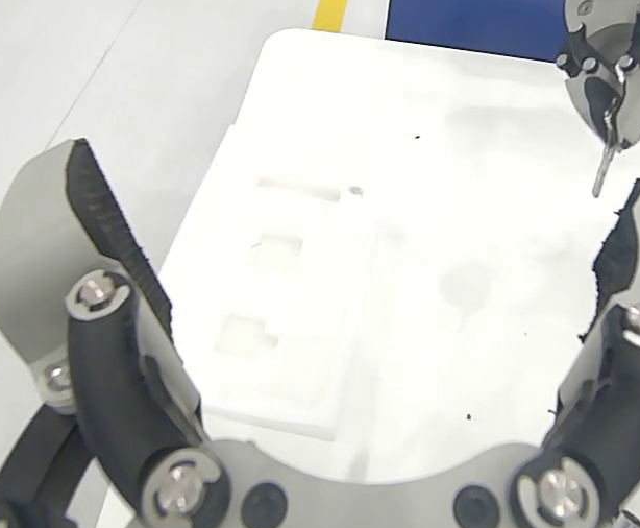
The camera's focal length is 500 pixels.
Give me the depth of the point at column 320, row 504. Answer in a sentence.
The camera sees the point at column 320, row 504 at a depth of 6.7 centimeters.
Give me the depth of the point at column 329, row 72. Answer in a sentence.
The camera sees the point at column 329, row 72 at a depth of 69.1 centimeters.
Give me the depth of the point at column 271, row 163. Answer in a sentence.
The camera sees the point at column 271, row 163 at a depth of 58.3 centimeters.
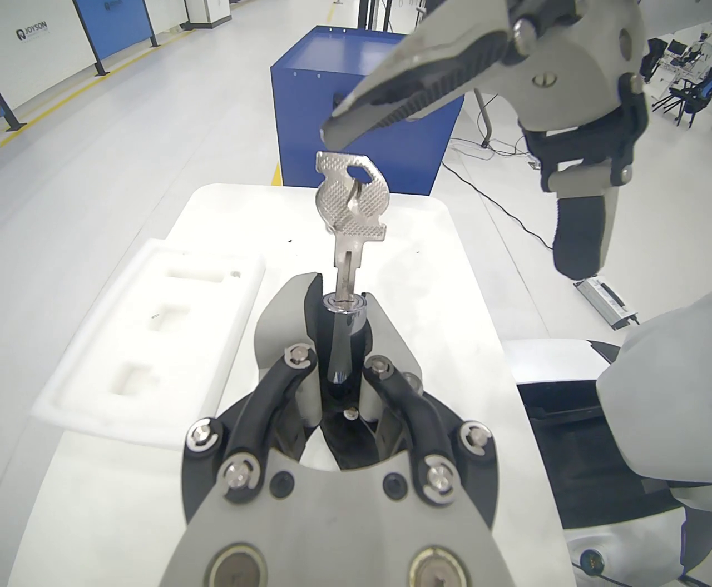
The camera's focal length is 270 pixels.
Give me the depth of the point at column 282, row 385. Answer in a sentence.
The camera sees the point at column 282, row 385 at a depth of 7.9 centimeters.
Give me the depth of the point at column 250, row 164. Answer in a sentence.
The camera sees the point at column 250, row 164 at a depth of 178.7 centimeters.
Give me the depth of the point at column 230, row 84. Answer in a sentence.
The camera sees the point at column 230, row 84 at a depth of 271.8 centimeters.
